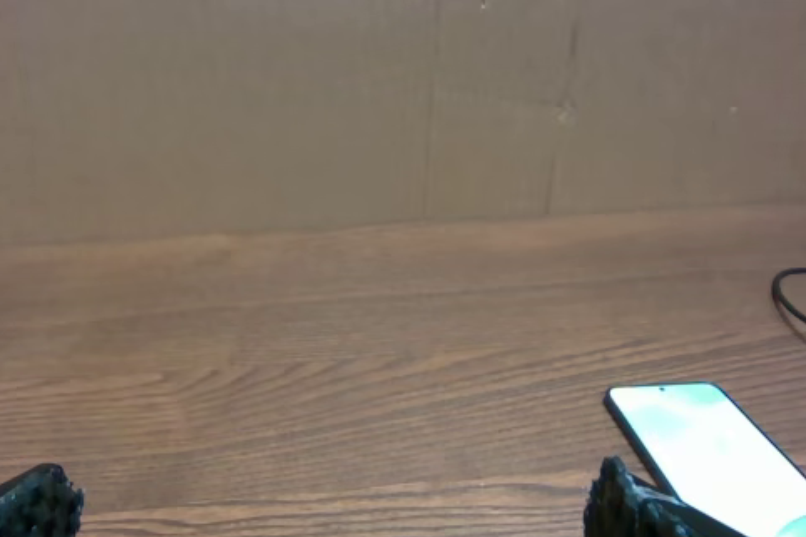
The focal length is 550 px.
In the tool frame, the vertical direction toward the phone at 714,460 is down.
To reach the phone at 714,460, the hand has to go right.
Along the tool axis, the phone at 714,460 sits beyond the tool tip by 16.2 cm.
